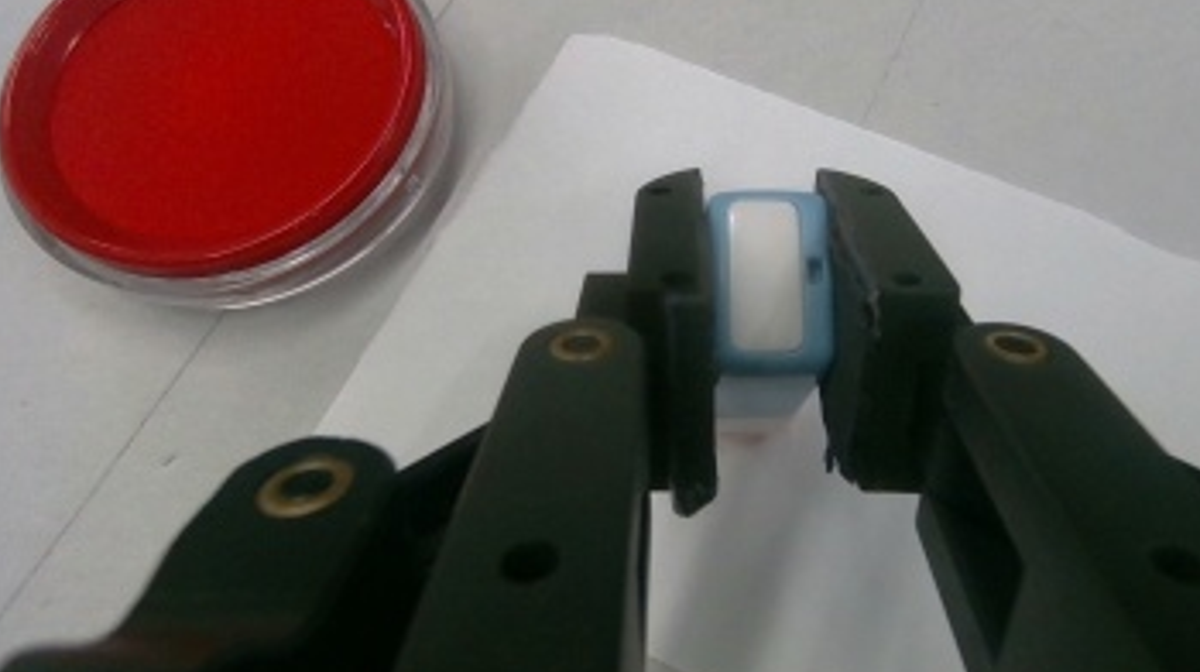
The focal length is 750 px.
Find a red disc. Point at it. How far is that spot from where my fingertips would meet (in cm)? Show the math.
Where the fingertips would meet: pixel (739, 276), depth ≈ 10.8 cm
Red disc: pixel (214, 87), depth ≈ 13.8 cm
Forward = object depth - fingertip depth = 13.8 - 10.8 = 3.0 cm
Right of the fingertips ≈ -9.7 cm
Down from the fingertips ≈ -3.7 cm
Distance = √(forward² + right² + down²) = √(3.0² + (-9.7)² + (-3.7)²) = 10.8 cm
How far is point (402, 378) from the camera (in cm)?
13.2
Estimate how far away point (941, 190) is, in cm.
14.5
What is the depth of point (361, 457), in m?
0.07
